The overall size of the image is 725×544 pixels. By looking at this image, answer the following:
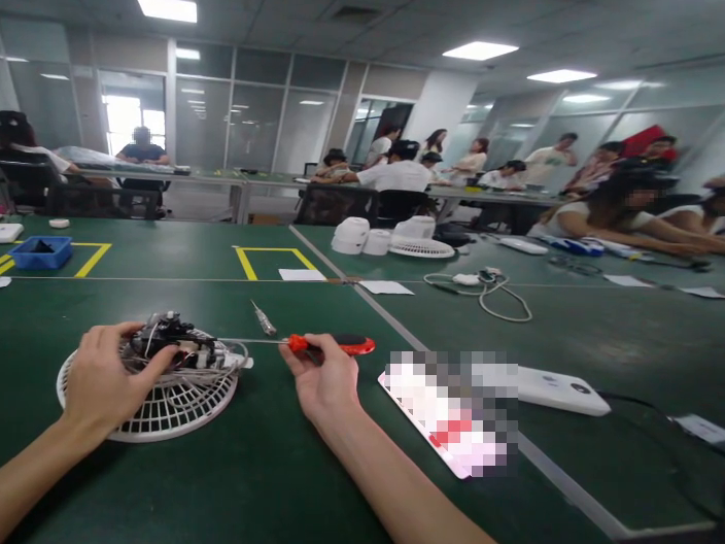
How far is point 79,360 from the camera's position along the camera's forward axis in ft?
0.79

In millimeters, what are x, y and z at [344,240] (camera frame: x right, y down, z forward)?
(-60, -133, 1087)

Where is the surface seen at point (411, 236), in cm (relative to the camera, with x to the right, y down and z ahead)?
(14.0, -15.1, 117.2)

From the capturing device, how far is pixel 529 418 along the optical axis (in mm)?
491

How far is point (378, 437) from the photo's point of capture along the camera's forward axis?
1.014 ft

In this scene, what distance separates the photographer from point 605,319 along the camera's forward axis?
0.95 metres

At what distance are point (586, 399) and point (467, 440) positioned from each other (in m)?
0.23

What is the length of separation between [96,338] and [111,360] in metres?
0.04

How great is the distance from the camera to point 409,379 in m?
0.47

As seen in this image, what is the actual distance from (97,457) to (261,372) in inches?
8.98

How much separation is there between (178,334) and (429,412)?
29.0 cm

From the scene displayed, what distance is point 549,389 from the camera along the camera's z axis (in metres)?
0.54

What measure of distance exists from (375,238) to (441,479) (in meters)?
0.86

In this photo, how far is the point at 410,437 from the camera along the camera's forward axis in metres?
0.42

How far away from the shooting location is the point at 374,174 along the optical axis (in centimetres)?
300.2

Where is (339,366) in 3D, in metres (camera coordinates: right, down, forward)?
(-0.023, 0.130, 0.345)

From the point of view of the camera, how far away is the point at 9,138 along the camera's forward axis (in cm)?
161.6
